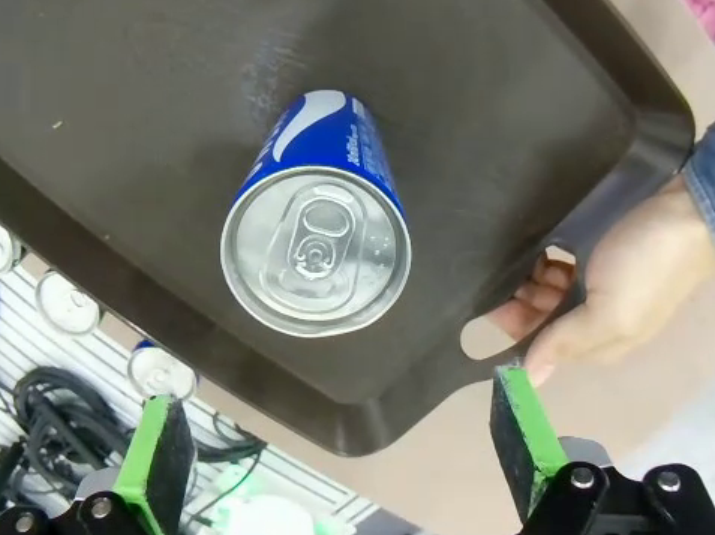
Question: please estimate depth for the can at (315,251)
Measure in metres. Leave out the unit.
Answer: 0.204

